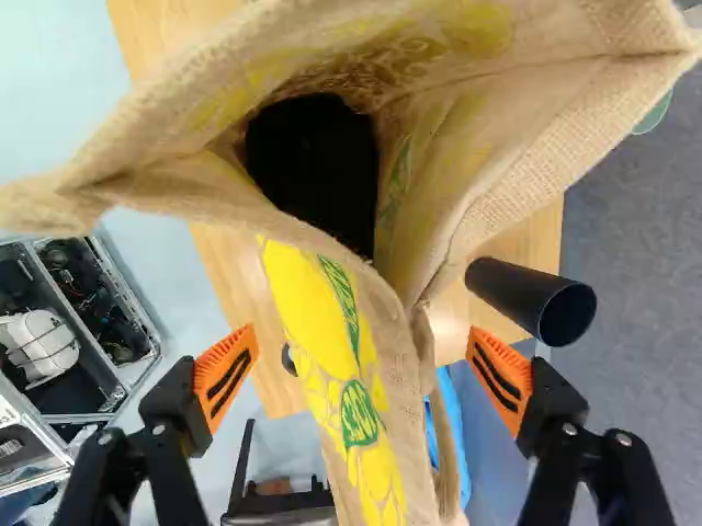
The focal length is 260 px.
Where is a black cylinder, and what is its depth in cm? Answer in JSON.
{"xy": [562, 304], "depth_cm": 36.1}
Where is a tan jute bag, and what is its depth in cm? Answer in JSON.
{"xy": [496, 99], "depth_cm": 13.7}
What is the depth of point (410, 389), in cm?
12.2
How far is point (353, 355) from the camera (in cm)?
21.7
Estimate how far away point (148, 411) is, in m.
0.102
